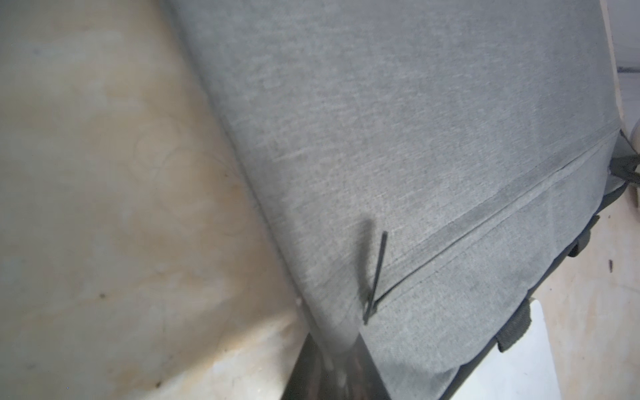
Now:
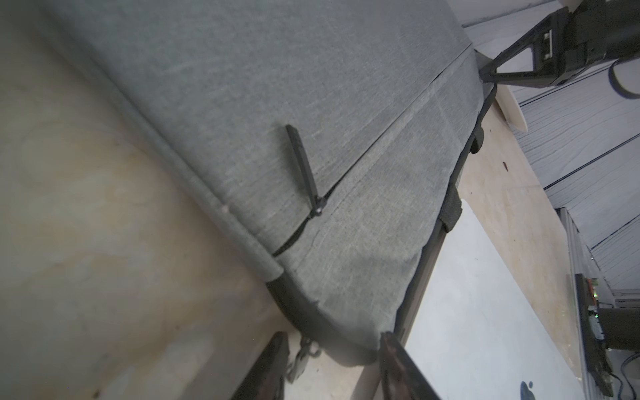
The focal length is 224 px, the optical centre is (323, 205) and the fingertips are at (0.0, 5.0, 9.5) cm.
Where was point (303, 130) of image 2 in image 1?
[385, 225]
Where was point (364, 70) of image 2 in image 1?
[478, 155]
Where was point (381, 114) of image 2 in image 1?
[475, 209]
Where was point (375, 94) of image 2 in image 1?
[479, 184]
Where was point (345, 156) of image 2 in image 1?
[416, 256]
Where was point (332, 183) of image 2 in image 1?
[391, 284]
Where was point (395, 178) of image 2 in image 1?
[461, 285]
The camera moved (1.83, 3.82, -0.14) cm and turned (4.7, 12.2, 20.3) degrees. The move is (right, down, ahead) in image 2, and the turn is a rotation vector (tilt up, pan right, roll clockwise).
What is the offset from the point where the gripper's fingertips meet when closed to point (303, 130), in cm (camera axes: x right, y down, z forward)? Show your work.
In image 1: (385, 225)
Lens distortion: small
With the camera's turn undone = (385, 225) rotated by (-4.7, -12.2, -20.3) degrees = (343, 228)
Shift in y = 228 - 130 = 98 px
Pixels from centre = 228 - 205 = 23 px
Depth = (focal length · move down - pixels from centre · move ahead) / shift = (224 · 3.82 - 23 · (-0.14)) / 98 = (855.68 - (-3.22)) / 98 = 858.9 / 98 = 8.8 cm
Right of the camera ≈ -0.8 cm
Down from the camera ≈ -2.7 cm
Offset = (right, down, depth) - fingertips = (-0.8, -2.7, 8.8) - (0.0, 5.0, 9.5) = (-0.8, -7.7, -0.7) cm
Between the fingers? no
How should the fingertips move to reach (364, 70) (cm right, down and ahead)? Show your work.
In image 1: (478, 155)
Lens distortion: small
With the camera's turn undone = (478, 155) rotated by (-4.7, -12.2, -20.3) degrees = (394, 141)
Shift in y = 141 - 70 = 71 px
Pixels from centre = 141 - 205 = -64 px
Depth = (focal length · move down - pixels from centre · move ahead) / shift = (224 · 3.82 - (-64) · (-0.14)) / 71 = (855.68 - 8.96) / 71 = 846.72 / 71 = 11.9 cm
Right of the camera ≈ 2.2 cm
Down from the camera ≈ -6.7 cm
Offset = (right, down, depth) - fingertips = (2.2, -6.7, 11.9) - (0.0, 5.0, 9.5) = (2.2, -11.7, 2.4) cm
Between the fingers? no
